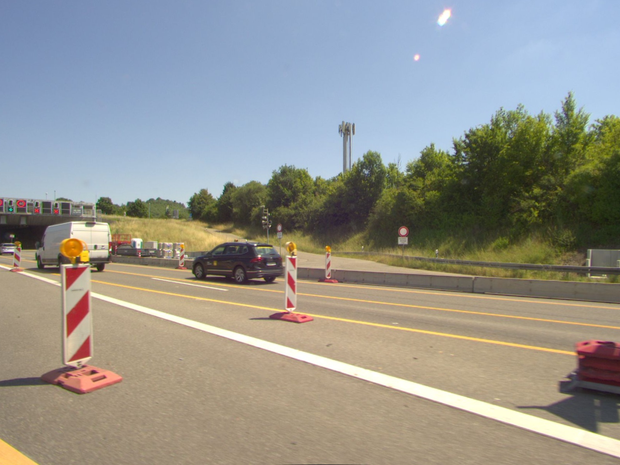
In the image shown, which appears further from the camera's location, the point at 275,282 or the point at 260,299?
the point at 275,282

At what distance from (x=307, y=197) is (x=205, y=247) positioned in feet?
60.4

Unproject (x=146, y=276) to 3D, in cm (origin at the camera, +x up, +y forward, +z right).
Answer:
(-198, 1787, -758)

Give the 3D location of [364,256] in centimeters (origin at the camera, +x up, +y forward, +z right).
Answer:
(-240, 3892, 568)

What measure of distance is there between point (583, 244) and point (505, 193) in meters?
8.99

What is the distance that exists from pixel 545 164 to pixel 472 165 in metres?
6.62

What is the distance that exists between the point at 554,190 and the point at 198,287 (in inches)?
977

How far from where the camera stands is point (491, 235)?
94.9 ft

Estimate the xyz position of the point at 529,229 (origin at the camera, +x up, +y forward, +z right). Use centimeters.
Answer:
(22, 2619, 1535)

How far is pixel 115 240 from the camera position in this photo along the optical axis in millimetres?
20401

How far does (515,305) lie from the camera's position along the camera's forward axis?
1021 centimetres

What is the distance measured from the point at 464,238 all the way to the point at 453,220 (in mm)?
4278

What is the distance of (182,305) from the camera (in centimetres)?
964

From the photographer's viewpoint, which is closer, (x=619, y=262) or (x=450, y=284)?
(x=450, y=284)

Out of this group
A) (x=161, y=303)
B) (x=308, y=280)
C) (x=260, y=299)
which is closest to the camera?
(x=161, y=303)

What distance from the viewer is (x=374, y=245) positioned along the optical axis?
1665 inches

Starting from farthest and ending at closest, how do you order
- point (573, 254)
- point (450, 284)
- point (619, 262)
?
point (573, 254) > point (619, 262) > point (450, 284)

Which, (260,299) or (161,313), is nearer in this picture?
(161,313)

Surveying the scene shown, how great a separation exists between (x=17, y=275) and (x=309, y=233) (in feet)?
135

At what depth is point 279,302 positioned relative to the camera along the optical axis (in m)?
10.4

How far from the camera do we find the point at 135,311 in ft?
28.5

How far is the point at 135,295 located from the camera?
11.4 meters

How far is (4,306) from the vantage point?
9463mm
